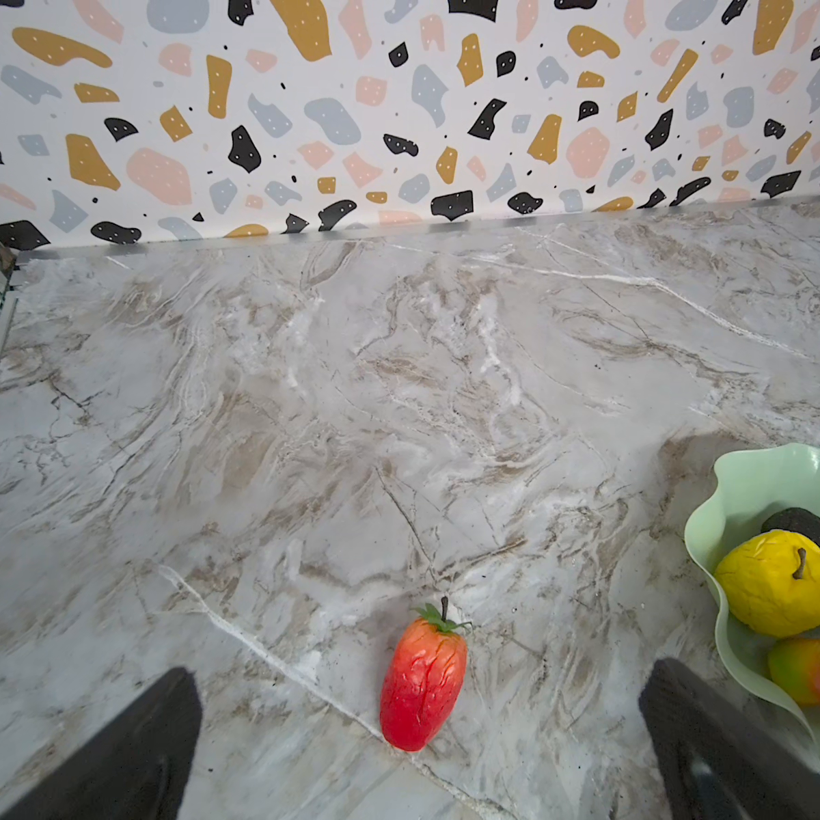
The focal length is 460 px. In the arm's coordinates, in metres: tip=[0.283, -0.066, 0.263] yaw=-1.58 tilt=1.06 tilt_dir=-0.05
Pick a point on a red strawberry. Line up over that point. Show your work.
Red strawberry: at (426, 670)
Spot straight below the gripper: (388, 740)
Error right in the image ≈ 0.022 m
Error up in the image ≈ 0.033 m
Image right, in the arm's axes = (cos(yaw), sin(yaw)) = (cos(-1.58), sin(-1.58)) = (-0.009, -1.000)
Image up, in the arm's axes = (-sin(yaw), cos(yaw)) = (1.000, -0.009)
Move = error right · image right + error up · image up = 0.022 · (-0.009, -1.000) + 0.033 · (1.000, -0.009) = (0.033, -0.022) m
Target = tip + move = (0.283, -0.066) + (0.033, -0.022) = (0.316, -0.088) m
Length of the move = √(0.033² + (-0.022)²) = 0.040 m
Lined up before moving (within 0.02 m)? 0.040 ≥ 0.02, so no
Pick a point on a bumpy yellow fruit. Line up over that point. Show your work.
Bumpy yellow fruit: at (777, 576)
Spot straight below the gripper: (388, 740)
Error right in the image ≈ 0.260 m
Error up in the image ≈ 0.086 m
Image right, in the arm's axes = (cos(yaw), sin(yaw)) = (cos(-1.58), sin(-1.58)) = (-0.009, -1.000)
Image up, in the arm's axes = (-sin(yaw), cos(yaw)) = (1.000, -0.009)
Move = error right · image right + error up · image up = 0.260 · (-0.009, -1.000) + 0.086 · (1.000, -0.009) = (0.084, -0.261) m
Target = tip + move = (0.283, -0.066) + (0.084, -0.261) = (0.367, -0.327) m
Length of the move = √(0.084² + (-0.261)²) = 0.274 m
Lined up before moving (within 0.02 m)? 0.274 ≥ 0.02, so no
